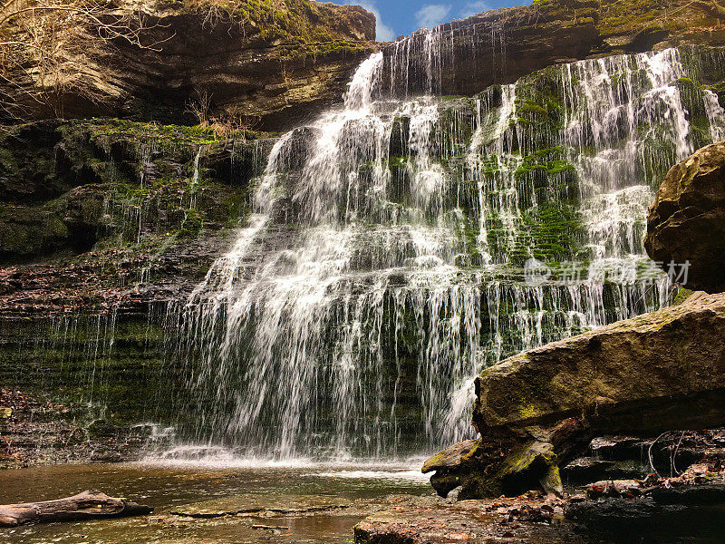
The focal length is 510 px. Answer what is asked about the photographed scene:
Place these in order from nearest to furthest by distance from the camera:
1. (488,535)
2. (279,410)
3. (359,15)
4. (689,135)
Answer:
(488,535) → (279,410) → (689,135) → (359,15)

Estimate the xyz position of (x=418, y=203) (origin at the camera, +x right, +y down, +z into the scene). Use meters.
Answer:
(1.63, -2.00, 15.06)

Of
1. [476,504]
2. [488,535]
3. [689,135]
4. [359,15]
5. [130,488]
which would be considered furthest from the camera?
[359,15]

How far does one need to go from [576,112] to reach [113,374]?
15.0 m

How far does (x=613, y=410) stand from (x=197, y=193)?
14.6 meters

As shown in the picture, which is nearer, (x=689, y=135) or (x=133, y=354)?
(x=133, y=354)

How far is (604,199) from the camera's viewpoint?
13.8 metres

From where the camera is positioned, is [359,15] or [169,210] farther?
[359,15]

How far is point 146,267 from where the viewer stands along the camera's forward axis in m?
13.2

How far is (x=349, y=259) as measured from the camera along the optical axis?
1320 centimetres

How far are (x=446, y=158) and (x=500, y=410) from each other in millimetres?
12869

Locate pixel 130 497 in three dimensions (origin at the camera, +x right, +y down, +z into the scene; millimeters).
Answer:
(-2471, 2394, 5469)

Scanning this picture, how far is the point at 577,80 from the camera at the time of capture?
16.7 meters

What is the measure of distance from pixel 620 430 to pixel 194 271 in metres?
11.2

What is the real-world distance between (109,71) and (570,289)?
1744 cm

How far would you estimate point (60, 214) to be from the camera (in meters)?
15.1

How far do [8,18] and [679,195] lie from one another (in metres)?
7.59

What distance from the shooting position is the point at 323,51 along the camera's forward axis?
2047cm

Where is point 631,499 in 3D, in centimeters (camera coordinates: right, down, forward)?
(221, 186, 422)

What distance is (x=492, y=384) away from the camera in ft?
14.1

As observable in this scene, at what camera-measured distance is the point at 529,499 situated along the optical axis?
153 inches

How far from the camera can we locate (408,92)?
19516 mm

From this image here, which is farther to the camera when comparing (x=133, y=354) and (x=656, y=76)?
(x=656, y=76)
